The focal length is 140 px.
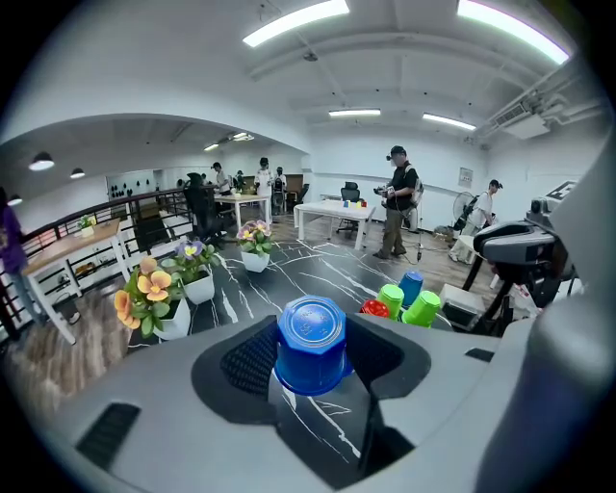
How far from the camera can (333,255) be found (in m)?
0.579

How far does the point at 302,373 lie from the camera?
0.271 feet

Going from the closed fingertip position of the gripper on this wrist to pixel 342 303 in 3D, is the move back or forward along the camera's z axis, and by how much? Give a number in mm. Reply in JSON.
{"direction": "forward", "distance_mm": 228}

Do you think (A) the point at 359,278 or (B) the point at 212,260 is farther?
(A) the point at 359,278

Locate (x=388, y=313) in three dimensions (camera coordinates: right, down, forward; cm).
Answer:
(13.3, 11.6, 21.7)

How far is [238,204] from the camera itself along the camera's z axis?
223.6 cm

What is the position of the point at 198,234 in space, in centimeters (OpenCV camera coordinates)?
(-147.7, -14.7, 166.6)

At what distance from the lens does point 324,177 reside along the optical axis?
452.0 cm

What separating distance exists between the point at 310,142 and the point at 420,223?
169.96 inches

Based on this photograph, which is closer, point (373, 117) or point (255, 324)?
point (255, 324)

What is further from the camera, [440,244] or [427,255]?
[440,244]

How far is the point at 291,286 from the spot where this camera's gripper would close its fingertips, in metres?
0.289

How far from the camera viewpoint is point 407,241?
3050 millimetres

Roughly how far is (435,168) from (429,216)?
1388 millimetres

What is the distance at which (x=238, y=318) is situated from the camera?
272 millimetres

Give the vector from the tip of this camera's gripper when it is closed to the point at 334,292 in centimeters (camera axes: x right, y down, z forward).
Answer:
(5.8, 7.2, 26.6)

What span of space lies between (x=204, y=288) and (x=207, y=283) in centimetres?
1.3

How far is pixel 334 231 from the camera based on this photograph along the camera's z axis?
3.263 meters

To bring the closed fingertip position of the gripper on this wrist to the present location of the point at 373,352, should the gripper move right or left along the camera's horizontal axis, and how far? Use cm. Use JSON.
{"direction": "right", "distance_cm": 2.5}

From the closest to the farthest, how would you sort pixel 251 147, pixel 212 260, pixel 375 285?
pixel 212 260 < pixel 375 285 < pixel 251 147

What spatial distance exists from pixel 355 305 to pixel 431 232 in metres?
4.802

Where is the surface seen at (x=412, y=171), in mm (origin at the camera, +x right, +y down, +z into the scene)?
(1227, -881, 1421)

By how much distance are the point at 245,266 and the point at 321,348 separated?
406mm

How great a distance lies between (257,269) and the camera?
1.399ft

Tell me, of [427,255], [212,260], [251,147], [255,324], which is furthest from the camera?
[251,147]

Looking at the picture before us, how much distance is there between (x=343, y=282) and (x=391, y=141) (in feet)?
15.609

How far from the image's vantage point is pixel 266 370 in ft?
0.230
